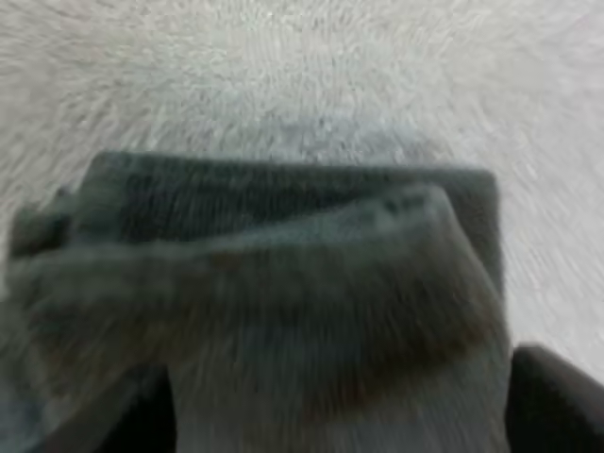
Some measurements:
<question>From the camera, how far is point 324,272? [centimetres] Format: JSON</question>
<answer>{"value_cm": 11.7}</answer>
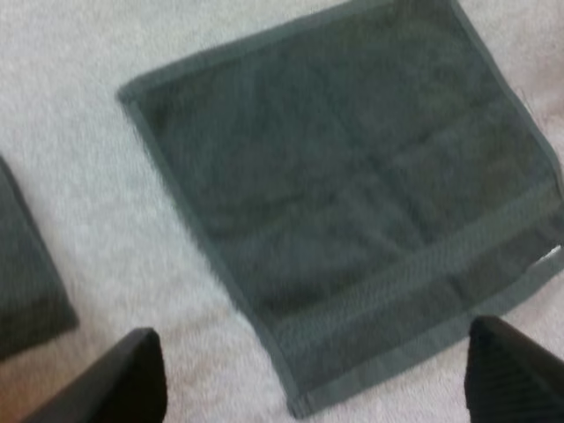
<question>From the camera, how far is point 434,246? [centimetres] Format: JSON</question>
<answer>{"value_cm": 41.0}</answer>
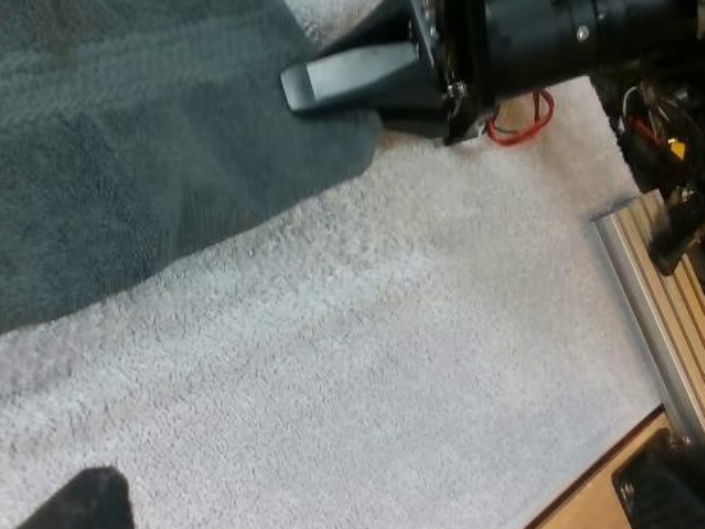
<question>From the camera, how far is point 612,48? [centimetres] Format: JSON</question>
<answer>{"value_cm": 39.9}</answer>
